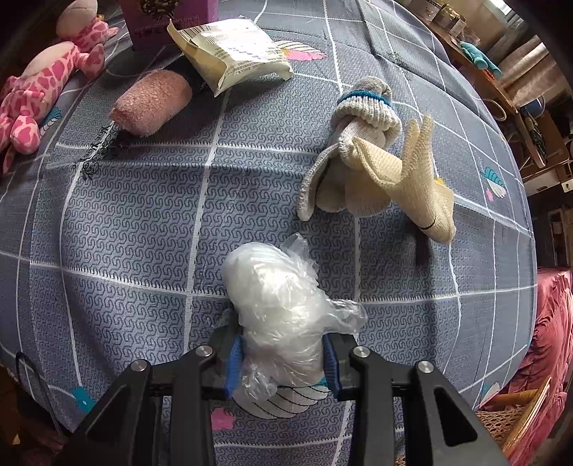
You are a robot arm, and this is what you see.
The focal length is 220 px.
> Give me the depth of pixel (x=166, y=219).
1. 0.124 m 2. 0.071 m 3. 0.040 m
1.
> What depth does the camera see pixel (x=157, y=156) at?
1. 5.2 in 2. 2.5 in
1.
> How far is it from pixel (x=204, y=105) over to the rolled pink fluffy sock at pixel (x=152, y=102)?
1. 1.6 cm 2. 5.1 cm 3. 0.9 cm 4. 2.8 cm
2.
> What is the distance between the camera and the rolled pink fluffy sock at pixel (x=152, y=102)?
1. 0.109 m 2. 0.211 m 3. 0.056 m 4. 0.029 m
1.
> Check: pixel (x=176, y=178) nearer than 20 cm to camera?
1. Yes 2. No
1.
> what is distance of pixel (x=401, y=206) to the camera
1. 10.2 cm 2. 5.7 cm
1.
